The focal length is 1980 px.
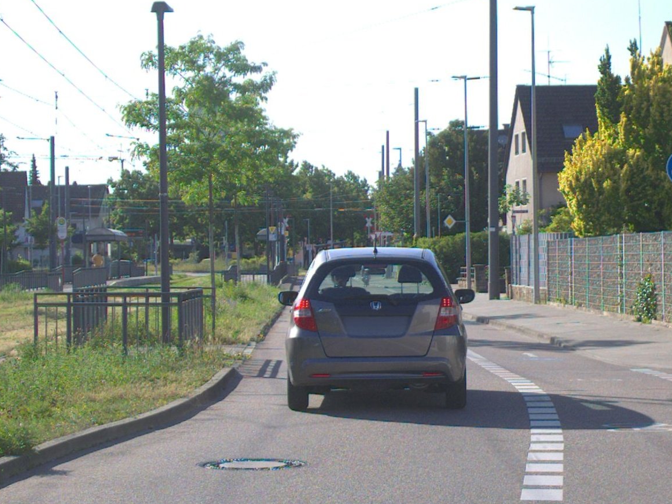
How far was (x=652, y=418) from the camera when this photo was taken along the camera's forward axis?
17.4m

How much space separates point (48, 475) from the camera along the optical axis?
13.2 metres

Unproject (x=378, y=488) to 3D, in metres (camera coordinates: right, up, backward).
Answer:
(0.27, -1.49, -12.56)

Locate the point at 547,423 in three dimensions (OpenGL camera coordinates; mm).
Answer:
(1832, -1474, -17098)

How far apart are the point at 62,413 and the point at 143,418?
679mm

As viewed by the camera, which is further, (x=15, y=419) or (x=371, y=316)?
(x=371, y=316)

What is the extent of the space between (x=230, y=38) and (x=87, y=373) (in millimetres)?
22479

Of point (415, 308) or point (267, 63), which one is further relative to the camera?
point (267, 63)

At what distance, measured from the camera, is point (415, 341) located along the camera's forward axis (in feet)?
56.7

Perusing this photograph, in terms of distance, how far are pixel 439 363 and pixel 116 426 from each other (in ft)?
9.77

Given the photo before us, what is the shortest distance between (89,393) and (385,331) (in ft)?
11.4

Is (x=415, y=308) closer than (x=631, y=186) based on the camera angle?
Yes

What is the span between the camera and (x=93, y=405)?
58.5 feet

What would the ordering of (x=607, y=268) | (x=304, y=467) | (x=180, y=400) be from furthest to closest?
(x=607, y=268)
(x=180, y=400)
(x=304, y=467)

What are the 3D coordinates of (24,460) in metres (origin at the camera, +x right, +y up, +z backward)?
(-2.09, -1.39, -13.30)

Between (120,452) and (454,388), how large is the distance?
12.3 ft

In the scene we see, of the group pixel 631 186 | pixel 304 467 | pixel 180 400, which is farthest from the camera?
pixel 631 186

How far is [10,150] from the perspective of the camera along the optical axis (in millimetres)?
72004

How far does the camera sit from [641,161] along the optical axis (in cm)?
5523

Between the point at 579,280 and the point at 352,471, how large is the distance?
42.2m

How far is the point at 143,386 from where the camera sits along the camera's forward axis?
20.0 meters

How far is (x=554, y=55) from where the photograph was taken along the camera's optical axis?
58.0 meters

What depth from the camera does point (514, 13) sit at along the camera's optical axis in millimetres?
66793
